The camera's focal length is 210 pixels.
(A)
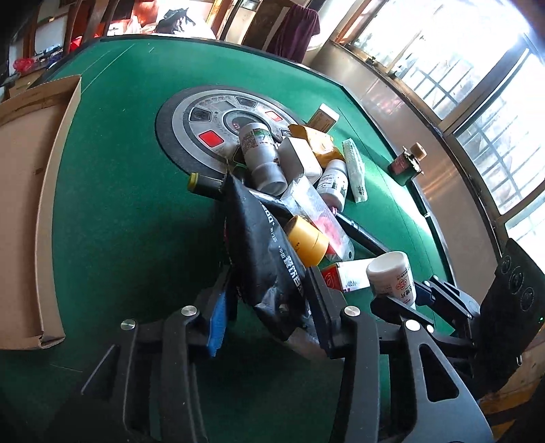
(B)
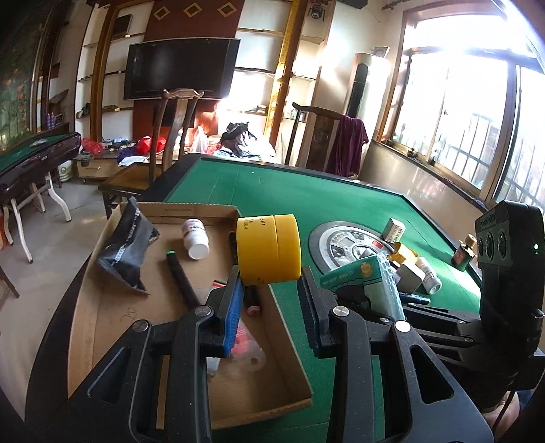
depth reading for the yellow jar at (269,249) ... 10 cm
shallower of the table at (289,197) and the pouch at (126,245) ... The pouch
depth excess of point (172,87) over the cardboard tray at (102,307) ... 147 cm
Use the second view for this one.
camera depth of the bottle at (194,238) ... 25 cm
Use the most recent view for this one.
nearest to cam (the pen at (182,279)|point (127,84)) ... The pen at (182,279)
